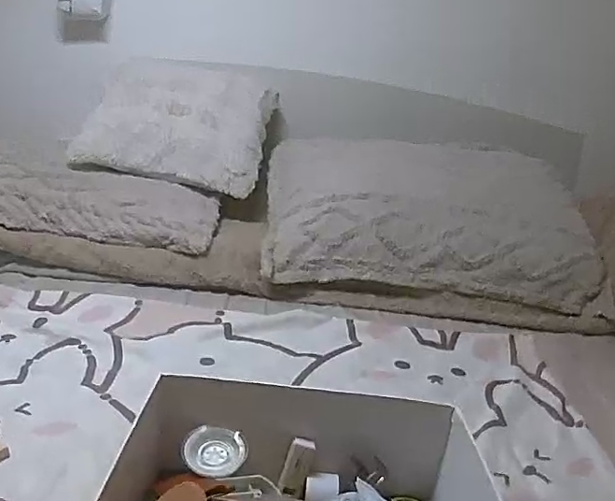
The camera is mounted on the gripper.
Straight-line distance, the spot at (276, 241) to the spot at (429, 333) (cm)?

~31.9 centimeters

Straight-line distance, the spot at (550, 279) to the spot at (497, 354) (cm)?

~25.8 centimeters

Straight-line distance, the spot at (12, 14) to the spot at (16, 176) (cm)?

~56.0 centimeters

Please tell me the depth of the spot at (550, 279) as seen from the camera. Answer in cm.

~102.2 centimeters

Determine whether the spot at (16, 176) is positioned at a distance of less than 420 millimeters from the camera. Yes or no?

no

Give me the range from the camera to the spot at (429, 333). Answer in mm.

~896 millimeters

